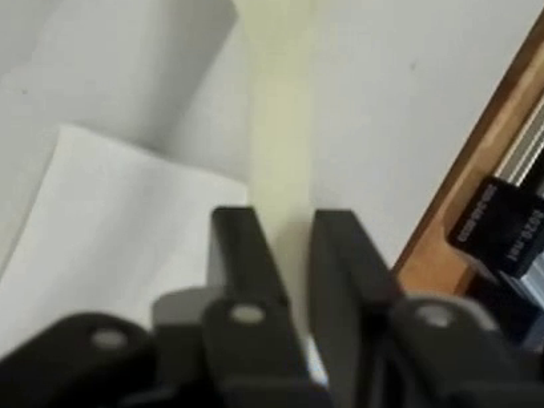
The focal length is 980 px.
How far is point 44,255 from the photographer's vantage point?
0.206m

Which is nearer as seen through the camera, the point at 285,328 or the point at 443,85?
the point at 285,328

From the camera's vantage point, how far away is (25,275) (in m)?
0.204

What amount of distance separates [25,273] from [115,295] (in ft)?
0.101

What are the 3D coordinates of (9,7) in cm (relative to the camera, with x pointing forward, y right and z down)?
(17.4, -4.8, -3.6)

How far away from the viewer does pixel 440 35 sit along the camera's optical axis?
0.299 meters

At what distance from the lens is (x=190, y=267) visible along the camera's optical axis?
0.249 m

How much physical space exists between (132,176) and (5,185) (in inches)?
1.36

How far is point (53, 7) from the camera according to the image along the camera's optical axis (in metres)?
0.182

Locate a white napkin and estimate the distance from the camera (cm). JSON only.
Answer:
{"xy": [109, 234], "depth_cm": 22.0}

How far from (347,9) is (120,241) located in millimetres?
87

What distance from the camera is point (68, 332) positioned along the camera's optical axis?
0.120m

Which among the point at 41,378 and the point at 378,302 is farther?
the point at 378,302

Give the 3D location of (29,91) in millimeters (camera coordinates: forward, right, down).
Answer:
(185, -47, -22)

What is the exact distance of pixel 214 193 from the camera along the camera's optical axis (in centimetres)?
24.3

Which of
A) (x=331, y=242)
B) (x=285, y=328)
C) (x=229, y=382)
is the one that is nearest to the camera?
(x=229, y=382)

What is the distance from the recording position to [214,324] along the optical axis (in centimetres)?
12.7

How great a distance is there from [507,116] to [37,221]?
0.314 meters
